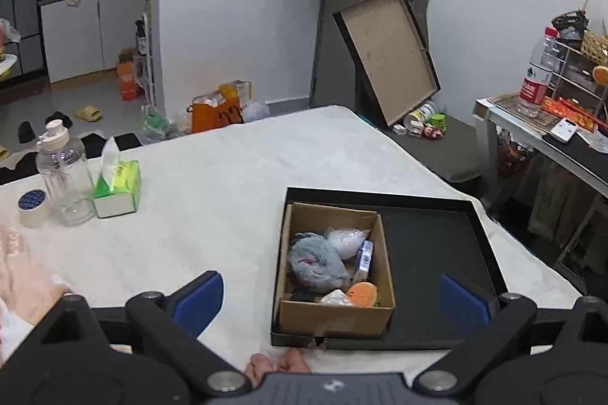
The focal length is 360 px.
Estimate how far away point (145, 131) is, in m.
1.532
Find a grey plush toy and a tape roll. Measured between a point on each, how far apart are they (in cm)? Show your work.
Grey plush toy: at (319, 269), depth ≈ 53.1 cm
Tape roll: at (33, 205), depth ≈ 58.8 cm
Gap in the image plane ≈ 63.2 cm
Depth gap = 58.8 − 53.1 = 5.7 cm
Distance = √(gap in the image plane² + depth gap²) = √(63.2² + 5.7²) = 63.5 cm
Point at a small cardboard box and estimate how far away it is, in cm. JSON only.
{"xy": [297, 317], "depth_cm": 45.2}
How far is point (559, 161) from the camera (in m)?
0.641
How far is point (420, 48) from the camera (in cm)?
123.4
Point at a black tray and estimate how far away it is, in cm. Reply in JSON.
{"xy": [432, 236], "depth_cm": 70.6}
